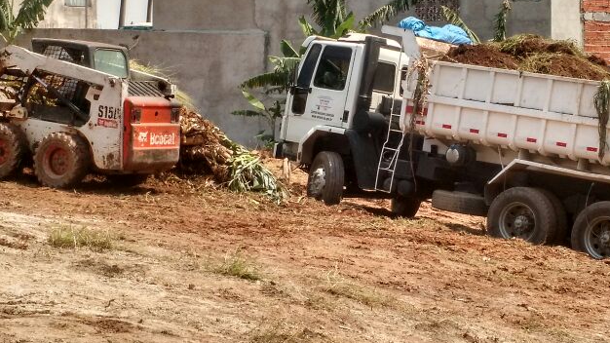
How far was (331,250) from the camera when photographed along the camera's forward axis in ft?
46.1

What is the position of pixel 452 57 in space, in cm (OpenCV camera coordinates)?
(198, -154, 1734)

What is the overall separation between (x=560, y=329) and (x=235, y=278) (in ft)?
9.65

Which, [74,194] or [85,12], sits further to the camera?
[85,12]

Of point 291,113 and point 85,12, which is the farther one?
point 85,12

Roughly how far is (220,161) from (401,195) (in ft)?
8.59

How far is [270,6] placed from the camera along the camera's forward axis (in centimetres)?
3134

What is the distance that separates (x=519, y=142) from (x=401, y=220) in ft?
7.92

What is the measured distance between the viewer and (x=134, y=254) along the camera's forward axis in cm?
1250

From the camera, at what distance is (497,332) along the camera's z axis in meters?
10.6

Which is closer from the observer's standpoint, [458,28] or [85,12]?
[458,28]

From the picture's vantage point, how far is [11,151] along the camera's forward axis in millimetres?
17575

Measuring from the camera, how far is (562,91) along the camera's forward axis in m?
15.6

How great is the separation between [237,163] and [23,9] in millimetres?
13131

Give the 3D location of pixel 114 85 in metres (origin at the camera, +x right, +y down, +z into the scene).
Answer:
(-2.42, -1.10, 16.61)

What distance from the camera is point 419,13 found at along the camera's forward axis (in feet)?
95.5

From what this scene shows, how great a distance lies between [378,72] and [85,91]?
426 cm

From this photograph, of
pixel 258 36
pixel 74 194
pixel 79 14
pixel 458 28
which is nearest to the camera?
pixel 74 194

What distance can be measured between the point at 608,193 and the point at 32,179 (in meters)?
7.88

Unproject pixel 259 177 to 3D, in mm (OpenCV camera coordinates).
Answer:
(-647, 90, 18586)

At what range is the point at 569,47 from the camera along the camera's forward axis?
17.1 meters

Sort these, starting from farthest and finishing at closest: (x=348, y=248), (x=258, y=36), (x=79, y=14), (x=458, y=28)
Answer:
(x=79, y=14)
(x=258, y=36)
(x=458, y=28)
(x=348, y=248)

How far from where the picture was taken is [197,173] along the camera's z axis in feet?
60.9
